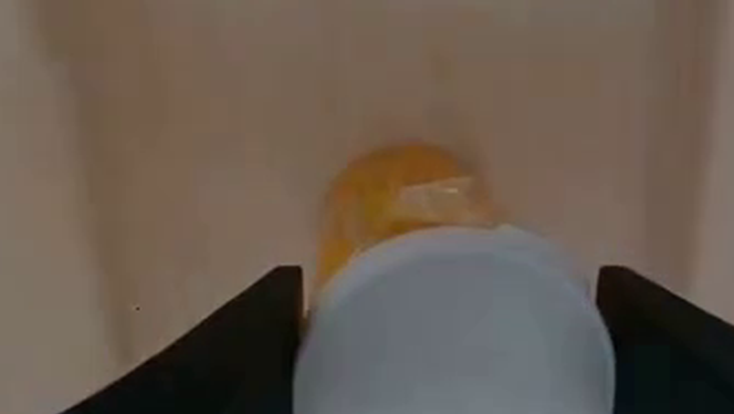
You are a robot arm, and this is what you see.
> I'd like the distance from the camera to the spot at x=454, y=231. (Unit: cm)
9.1
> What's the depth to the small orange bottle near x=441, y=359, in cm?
9.5
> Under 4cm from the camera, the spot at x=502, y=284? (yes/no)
no
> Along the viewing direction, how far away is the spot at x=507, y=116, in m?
0.157
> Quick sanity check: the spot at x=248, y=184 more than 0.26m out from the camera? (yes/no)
no
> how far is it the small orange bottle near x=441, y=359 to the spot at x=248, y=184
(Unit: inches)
3.1
